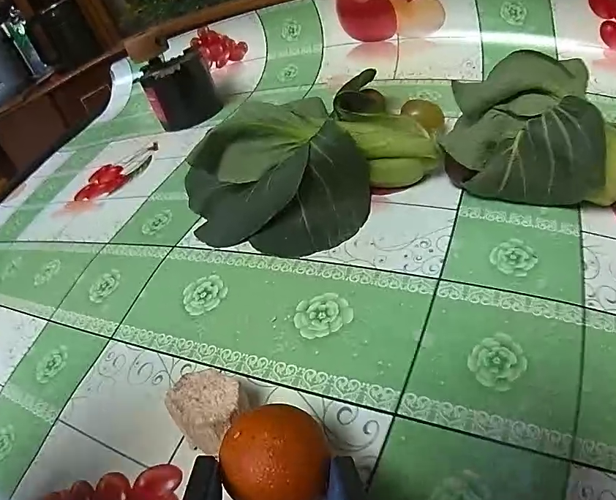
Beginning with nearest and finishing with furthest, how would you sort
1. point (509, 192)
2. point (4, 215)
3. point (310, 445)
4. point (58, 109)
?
point (310, 445)
point (509, 192)
point (4, 215)
point (58, 109)

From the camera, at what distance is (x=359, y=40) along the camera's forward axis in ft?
1.190

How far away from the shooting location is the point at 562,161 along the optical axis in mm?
172

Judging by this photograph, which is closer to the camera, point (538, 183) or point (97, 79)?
point (538, 183)

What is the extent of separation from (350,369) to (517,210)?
112mm

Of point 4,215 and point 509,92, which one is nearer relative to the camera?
point 509,92

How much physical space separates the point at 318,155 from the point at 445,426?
0.132 m

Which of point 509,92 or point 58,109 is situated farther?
point 58,109

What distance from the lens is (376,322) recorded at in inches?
6.50

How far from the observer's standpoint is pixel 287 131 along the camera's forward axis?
22.7 centimetres

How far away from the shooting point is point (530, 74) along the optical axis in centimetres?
20.3

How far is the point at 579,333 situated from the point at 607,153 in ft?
0.273

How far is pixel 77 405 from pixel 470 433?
15.9 centimetres

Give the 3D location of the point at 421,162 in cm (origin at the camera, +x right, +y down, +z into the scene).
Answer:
(5.5, -4.4, 21.5)

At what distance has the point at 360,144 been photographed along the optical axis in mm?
209

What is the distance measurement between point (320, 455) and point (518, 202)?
154mm

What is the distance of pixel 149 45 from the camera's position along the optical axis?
331mm

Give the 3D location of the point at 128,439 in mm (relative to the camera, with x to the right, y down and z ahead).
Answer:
(-68, 70, 151)

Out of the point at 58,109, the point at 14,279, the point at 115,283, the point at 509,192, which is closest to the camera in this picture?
the point at 509,192

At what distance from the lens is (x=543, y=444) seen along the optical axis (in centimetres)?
11.4

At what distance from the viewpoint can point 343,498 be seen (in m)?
0.089

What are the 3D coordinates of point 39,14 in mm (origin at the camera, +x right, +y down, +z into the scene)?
(-783, -801, 1098)

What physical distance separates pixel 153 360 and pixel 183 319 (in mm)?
23
